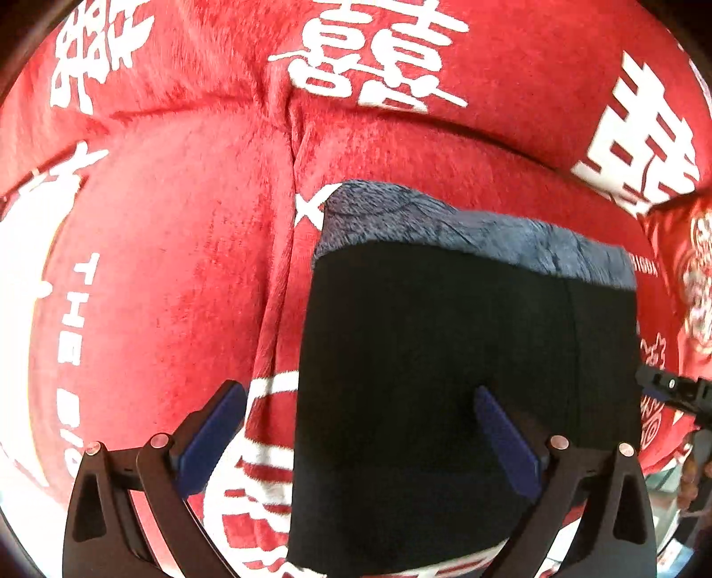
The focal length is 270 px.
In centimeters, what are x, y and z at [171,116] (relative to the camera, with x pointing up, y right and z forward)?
(22.0, -22.0, 21.3)

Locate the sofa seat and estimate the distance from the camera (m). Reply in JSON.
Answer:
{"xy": [169, 276], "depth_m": 0.171}

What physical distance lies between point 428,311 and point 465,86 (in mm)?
232

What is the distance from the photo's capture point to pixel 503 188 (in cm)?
23.6

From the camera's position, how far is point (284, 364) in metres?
0.18

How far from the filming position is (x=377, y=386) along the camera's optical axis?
0.321ft

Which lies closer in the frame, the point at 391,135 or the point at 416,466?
the point at 416,466

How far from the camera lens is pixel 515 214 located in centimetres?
22.6

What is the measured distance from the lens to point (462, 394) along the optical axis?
0.10m

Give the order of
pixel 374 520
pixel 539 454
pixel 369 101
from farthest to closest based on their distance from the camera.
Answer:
pixel 369 101, pixel 374 520, pixel 539 454

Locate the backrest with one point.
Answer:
(511, 66)

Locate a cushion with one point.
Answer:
[685, 284]

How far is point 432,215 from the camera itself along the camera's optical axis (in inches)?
4.58

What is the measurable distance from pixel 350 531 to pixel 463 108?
0.32m

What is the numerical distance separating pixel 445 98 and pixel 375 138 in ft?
0.28

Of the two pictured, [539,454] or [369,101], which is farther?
[369,101]

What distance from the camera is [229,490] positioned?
14.0cm

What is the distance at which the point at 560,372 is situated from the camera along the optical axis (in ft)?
0.35

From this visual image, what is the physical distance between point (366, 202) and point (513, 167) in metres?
0.24

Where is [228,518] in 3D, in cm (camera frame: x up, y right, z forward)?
(-15.1, -9.0, 13.2)
